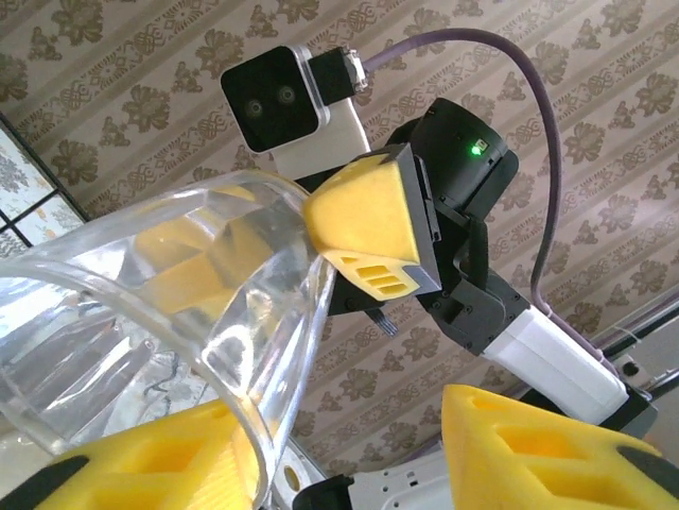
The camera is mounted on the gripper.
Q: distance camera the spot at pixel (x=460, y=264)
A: 29 cm.
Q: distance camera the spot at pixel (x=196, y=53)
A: 59 cm.
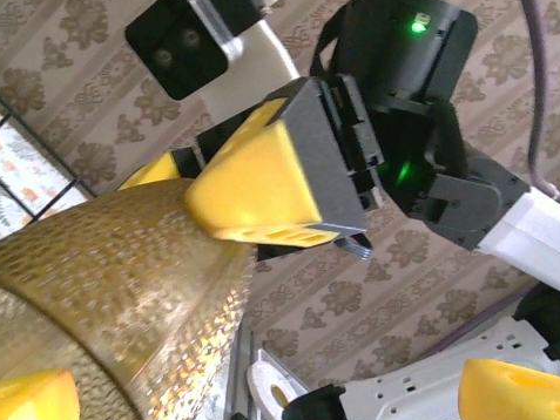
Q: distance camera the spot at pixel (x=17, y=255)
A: 10 cm.
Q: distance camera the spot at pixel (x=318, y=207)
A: 14 cm.
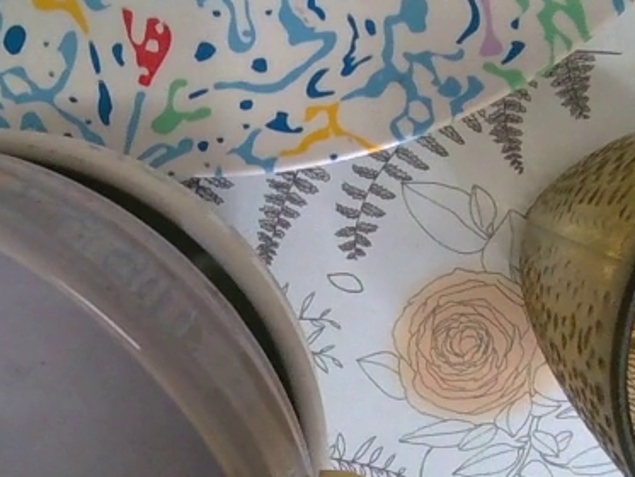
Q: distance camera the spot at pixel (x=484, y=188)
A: 17 cm.
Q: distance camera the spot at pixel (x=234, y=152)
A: 14 cm.
